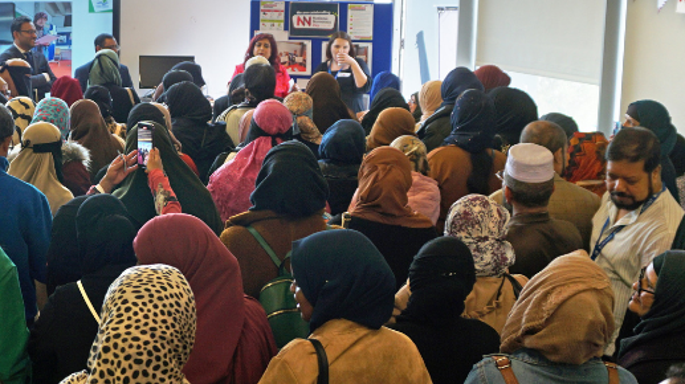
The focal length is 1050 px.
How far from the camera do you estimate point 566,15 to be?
12.2 m

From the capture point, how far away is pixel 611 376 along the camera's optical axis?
267 centimetres

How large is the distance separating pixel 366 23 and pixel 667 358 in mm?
9559

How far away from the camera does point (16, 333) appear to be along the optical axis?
125 inches

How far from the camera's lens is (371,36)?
12.3m

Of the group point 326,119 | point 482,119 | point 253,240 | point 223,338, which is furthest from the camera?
point 326,119

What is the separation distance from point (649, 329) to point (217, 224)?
2266 mm

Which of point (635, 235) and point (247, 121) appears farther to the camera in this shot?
point (247, 121)

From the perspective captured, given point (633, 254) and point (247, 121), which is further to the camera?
point (247, 121)

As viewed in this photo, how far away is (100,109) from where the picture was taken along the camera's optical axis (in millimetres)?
6482

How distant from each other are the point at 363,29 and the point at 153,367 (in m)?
10.4

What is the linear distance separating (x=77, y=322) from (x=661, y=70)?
8.71 meters

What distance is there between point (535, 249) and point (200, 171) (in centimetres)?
283

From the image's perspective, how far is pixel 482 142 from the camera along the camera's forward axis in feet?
18.8

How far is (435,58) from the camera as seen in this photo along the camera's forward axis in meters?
15.4

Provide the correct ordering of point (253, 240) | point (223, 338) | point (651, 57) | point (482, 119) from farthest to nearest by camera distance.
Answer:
point (651, 57) > point (482, 119) > point (253, 240) > point (223, 338)

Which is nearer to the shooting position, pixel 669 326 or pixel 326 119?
pixel 669 326

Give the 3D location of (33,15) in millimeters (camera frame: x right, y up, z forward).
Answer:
(-3423, 1967, 11457)

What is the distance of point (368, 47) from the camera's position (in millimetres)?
12358

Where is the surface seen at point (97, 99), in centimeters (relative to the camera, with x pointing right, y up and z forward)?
(-170, 64, 718)

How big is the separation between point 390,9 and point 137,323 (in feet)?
36.2

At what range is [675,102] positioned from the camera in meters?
10.6

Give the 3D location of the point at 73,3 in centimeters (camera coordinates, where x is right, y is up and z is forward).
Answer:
(-313, 220, 1206)
